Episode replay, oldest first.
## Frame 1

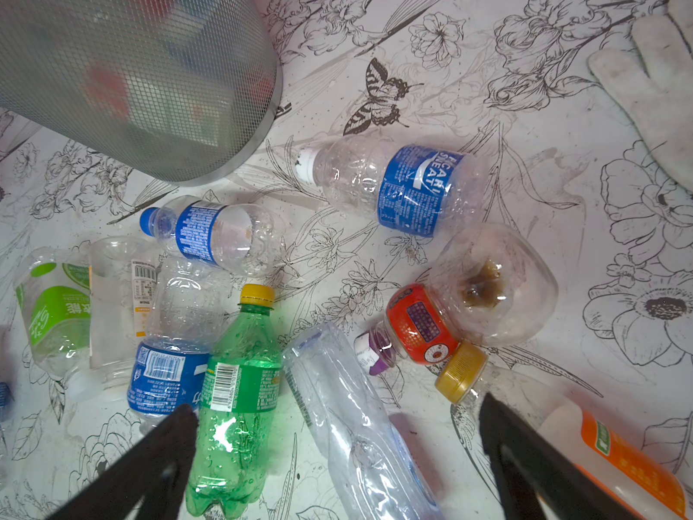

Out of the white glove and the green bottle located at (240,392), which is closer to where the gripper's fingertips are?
the green bottle

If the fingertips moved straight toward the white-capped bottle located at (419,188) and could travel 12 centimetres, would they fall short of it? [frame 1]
yes

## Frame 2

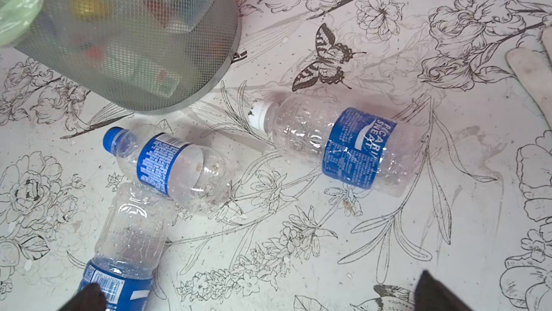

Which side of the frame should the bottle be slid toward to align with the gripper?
left

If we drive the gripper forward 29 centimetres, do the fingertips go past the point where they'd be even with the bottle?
yes

